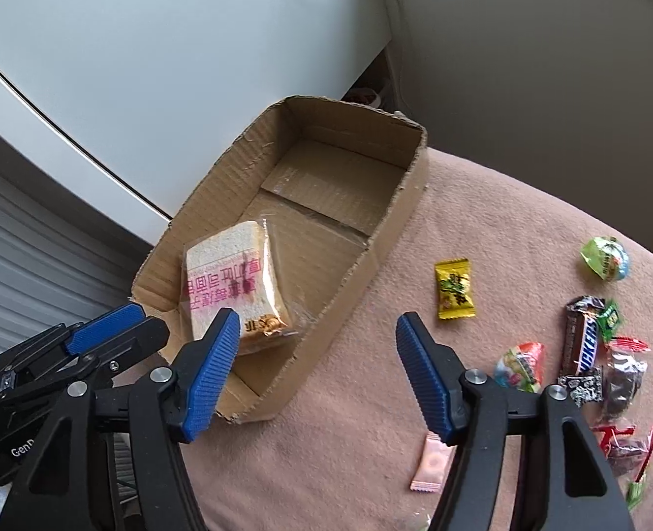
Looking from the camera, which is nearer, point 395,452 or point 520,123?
point 395,452

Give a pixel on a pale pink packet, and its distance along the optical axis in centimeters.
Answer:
[431, 463], 18.1 centimeters

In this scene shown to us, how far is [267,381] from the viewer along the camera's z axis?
23.5 centimetres

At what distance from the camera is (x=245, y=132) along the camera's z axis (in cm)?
27.1

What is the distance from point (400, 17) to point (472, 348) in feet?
2.181

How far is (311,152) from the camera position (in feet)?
1.012

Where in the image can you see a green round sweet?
(605, 258)

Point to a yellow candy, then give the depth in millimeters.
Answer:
(453,290), 217 millimeters

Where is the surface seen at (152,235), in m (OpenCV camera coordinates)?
(-0.212, -0.033, 0.327)

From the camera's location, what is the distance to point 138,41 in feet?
0.649

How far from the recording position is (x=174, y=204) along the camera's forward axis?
345mm

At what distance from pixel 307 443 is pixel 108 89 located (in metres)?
0.370

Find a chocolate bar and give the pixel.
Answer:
(583, 340)

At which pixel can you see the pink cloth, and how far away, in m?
(485, 221), 0.234 m

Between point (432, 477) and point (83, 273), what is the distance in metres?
0.530

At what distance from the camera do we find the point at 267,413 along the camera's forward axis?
0.661 ft

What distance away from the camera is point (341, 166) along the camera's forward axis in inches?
11.46

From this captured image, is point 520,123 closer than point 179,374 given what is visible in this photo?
No

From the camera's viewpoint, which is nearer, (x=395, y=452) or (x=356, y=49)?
(x=395, y=452)

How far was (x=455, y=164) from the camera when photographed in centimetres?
25.9

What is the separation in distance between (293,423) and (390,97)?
2.570 feet

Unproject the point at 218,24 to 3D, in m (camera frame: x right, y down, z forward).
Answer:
(-0.126, -0.281, 0.258)
